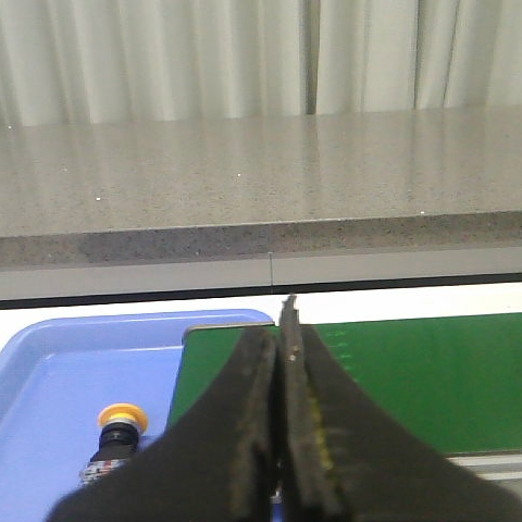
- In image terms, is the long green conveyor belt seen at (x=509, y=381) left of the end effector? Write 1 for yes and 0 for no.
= 0
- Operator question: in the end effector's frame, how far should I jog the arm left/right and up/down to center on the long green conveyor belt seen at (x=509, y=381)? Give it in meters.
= right 0.163 / down 0.149
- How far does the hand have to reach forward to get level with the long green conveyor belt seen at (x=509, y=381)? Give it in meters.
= 0.214
